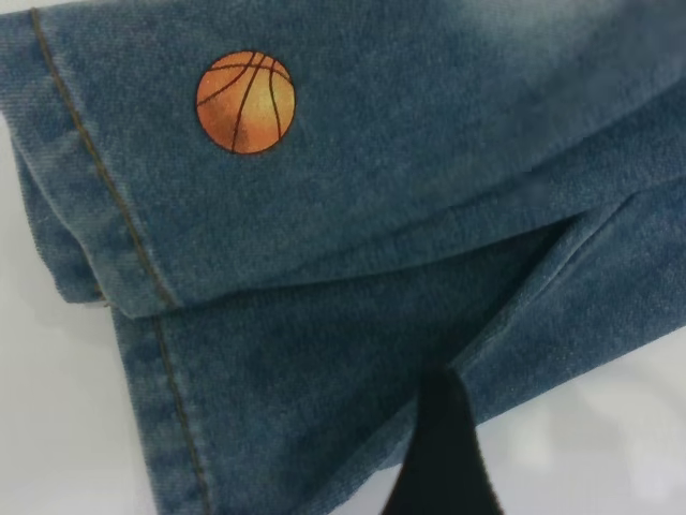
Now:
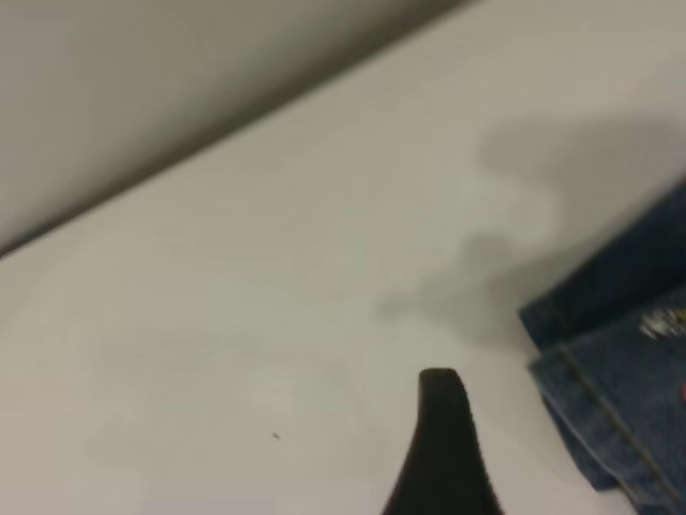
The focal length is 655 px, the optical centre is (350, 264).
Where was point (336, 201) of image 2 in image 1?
out of view
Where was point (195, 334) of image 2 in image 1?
out of view
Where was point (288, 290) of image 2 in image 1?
out of view
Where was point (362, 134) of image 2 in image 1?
out of view
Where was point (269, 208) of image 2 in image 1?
out of view
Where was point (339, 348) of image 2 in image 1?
out of view
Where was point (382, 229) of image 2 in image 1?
out of view
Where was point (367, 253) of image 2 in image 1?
out of view
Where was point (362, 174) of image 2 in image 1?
out of view
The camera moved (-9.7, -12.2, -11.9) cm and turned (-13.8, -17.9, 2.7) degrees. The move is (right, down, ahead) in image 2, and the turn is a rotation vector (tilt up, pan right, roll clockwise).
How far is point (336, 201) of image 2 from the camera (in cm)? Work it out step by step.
Same point in image 1: out of view, so can't triangulate
Depth ≈ 33.5 cm
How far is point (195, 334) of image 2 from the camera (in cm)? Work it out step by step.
Same point in image 1: out of view, so can't triangulate
Depth ≈ 35.6 cm
